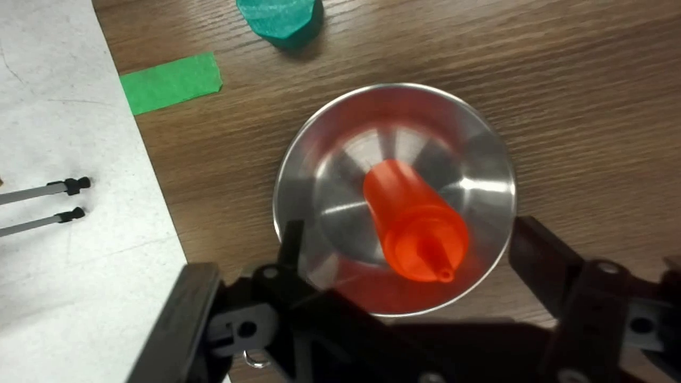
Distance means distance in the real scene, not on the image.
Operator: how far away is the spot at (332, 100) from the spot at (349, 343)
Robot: Roughly 182 millimeters
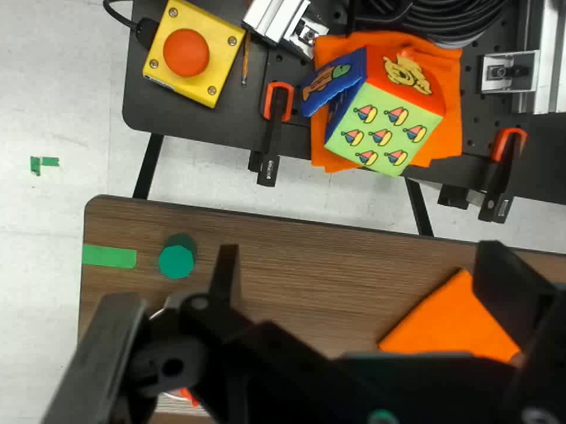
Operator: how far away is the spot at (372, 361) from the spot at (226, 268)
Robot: Roughly 56 millimeters
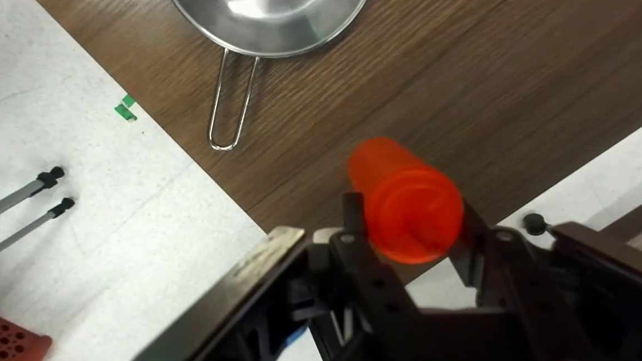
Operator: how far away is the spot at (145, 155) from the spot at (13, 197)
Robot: Roughly 279 millimeters
